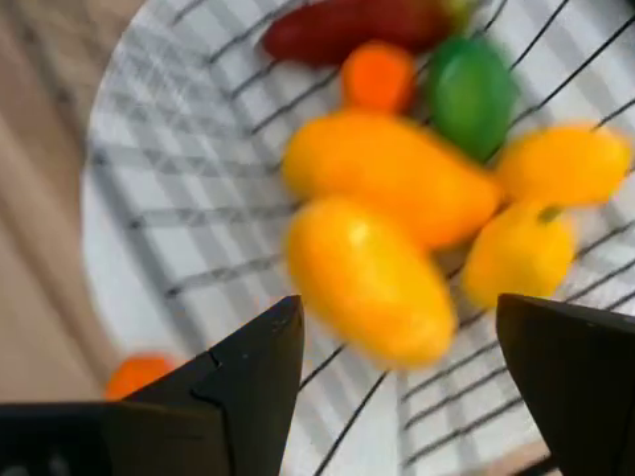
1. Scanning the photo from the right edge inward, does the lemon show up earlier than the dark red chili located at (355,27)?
yes
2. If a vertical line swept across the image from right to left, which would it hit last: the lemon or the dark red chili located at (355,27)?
the dark red chili
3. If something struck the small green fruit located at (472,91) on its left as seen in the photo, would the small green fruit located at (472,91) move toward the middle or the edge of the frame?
the edge
